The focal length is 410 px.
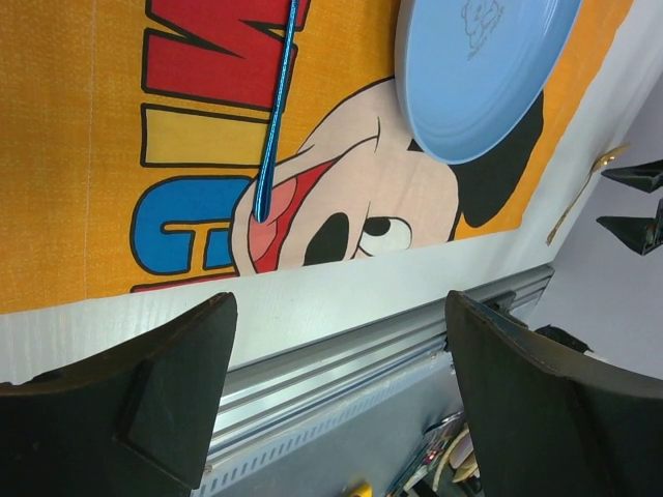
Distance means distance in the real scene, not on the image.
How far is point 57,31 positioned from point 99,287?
11.3 centimetres

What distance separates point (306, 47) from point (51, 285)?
0.548 feet

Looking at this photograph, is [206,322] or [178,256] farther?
[178,256]

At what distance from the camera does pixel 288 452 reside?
1.417ft

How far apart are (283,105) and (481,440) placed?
18.0cm

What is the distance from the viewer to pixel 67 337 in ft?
0.66

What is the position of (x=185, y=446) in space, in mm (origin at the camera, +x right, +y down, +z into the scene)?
(-38, 49, 100)

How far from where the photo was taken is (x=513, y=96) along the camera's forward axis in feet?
1.11

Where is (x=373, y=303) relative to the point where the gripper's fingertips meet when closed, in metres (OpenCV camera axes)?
(0.035, 0.035, 0.251)

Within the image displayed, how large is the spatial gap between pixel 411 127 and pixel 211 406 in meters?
0.20

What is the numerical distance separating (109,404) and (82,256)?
0.14m

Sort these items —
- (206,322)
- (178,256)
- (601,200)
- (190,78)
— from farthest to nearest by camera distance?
(601,200)
(178,256)
(190,78)
(206,322)

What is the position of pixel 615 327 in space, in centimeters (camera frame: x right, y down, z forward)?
(55.6, 15.6, 79.7)

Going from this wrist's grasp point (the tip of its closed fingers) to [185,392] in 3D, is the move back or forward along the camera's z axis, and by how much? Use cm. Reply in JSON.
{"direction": "back", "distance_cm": 4.8}

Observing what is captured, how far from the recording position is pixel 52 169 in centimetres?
15.9

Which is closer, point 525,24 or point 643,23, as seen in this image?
point 525,24

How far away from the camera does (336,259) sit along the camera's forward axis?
317 mm

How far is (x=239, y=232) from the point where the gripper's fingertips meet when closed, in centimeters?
11.2

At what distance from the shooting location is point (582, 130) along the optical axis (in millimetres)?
547

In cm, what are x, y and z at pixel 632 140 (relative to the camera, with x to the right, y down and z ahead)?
(53.8, -19.8, 72.8)

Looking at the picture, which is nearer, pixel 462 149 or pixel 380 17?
pixel 380 17

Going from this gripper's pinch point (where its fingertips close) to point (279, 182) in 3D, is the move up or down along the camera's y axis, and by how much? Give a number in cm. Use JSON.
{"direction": "up", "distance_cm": 5.9}

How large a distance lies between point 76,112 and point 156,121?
0.03 m

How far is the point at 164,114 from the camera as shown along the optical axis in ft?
0.58

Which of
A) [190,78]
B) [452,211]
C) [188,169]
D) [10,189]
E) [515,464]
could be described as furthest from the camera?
[452,211]

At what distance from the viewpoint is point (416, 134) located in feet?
0.85

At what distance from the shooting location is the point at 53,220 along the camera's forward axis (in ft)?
0.55
